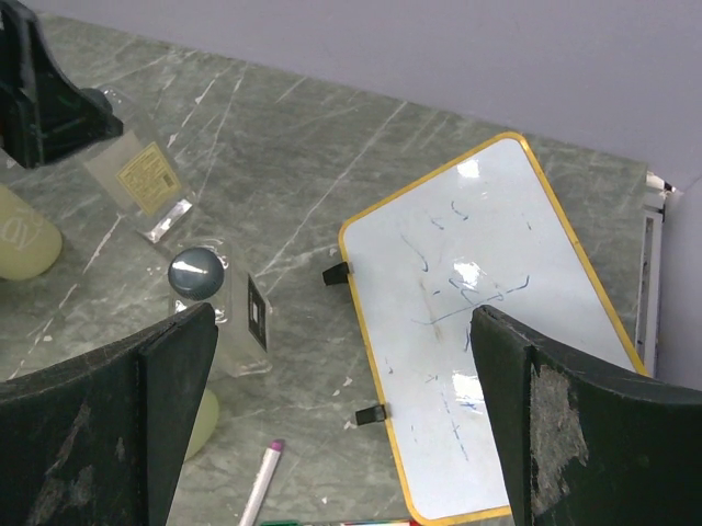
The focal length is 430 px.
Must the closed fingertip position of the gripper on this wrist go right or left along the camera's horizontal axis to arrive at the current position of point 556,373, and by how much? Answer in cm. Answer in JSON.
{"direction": "right", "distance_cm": 4.4}

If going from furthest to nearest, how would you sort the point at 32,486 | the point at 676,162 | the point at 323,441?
1. the point at 676,162
2. the point at 323,441
3. the point at 32,486

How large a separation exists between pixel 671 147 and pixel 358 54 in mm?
408

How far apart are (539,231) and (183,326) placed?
315mm

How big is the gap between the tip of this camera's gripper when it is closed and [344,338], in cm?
31.0

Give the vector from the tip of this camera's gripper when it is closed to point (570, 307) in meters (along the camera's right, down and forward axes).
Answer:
(0.168, 0.020, 0.184)

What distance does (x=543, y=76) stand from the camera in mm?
500

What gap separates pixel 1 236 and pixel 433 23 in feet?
1.663

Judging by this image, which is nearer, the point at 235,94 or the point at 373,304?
the point at 373,304

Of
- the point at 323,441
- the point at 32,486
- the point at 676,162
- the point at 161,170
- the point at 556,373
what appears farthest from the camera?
the point at 676,162

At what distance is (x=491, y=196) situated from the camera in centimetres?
38.9

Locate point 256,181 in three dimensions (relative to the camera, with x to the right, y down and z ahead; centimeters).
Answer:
(-12.9, -9.8, 53.9)

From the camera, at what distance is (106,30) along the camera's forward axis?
2.178 ft

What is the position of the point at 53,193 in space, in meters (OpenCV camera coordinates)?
(-0.381, -0.083, 0.532)

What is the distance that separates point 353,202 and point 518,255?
0.736ft

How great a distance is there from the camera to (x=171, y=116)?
0.586 m

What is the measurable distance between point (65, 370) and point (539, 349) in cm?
10.1

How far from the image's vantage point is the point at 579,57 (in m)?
0.468

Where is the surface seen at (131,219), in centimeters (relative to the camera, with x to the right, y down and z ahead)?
(-24.6, -4.3, 46.3)

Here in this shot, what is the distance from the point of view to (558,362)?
0.302ft

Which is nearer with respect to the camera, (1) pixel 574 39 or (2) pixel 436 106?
(1) pixel 574 39

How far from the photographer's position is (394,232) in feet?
1.431

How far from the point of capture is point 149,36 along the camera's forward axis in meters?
0.657

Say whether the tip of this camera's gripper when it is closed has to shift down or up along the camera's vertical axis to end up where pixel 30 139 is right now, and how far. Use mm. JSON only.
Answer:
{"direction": "up", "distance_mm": 97}

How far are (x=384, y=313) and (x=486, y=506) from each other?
0.181 metres

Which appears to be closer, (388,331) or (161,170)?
(388,331)

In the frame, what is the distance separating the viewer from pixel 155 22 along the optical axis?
63.0 cm
